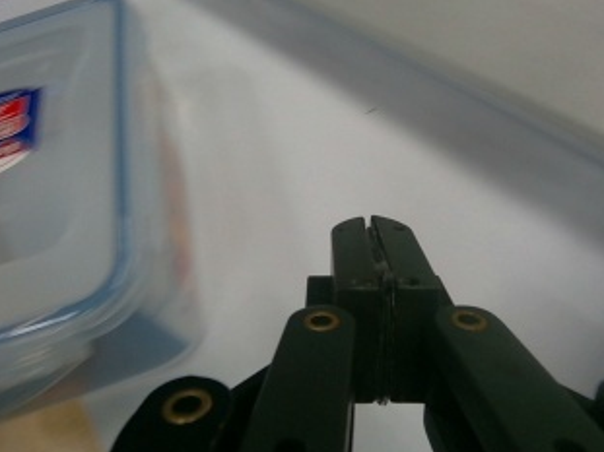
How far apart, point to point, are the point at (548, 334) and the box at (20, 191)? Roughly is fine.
20cm
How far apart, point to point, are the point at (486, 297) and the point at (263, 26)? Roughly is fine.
25cm
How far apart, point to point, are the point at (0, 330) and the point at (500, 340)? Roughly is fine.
13cm
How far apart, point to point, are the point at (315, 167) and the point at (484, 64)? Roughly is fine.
10cm
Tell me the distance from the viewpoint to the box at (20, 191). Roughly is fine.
16cm
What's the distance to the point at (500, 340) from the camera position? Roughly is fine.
7cm
